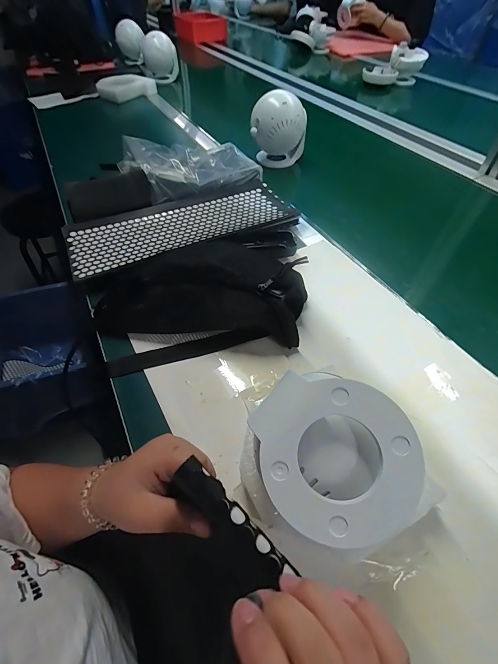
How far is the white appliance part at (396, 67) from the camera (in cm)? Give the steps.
Opposite edges: (363, 68), (422, 68)
Real size: about 19.0 cm
Size in pixels = 422 - 363 = 59 px
Focal length: about 310 px
Depth = focal length * real size / size in pixels = 310 * 19.0 / 59 = 99.8 cm
